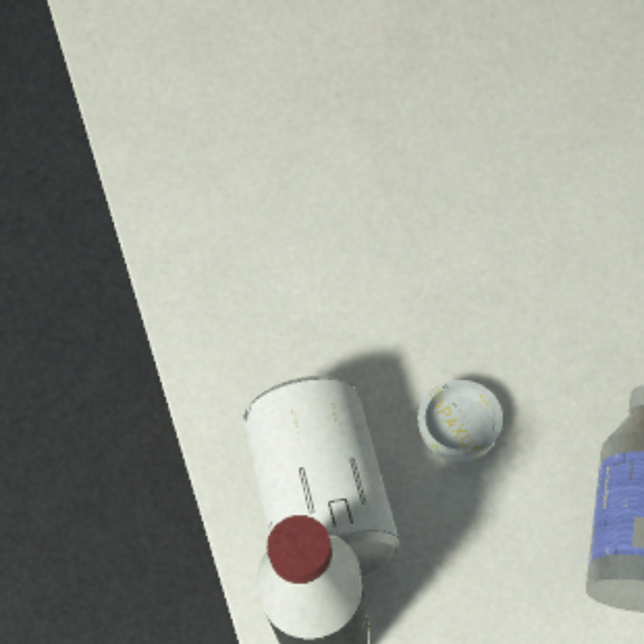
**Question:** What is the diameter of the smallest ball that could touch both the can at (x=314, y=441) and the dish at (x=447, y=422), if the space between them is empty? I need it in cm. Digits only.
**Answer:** 4

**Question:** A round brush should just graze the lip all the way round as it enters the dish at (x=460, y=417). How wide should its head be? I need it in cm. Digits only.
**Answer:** 5

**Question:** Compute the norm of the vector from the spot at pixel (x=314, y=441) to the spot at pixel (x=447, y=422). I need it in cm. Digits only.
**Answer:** 12

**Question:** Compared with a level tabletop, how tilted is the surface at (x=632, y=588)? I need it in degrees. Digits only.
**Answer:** 89

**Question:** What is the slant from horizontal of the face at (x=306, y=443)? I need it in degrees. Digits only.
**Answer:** 4

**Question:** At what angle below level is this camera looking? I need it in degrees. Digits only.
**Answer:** 59

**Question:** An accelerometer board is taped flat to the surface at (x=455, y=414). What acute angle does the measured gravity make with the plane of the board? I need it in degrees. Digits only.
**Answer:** 90

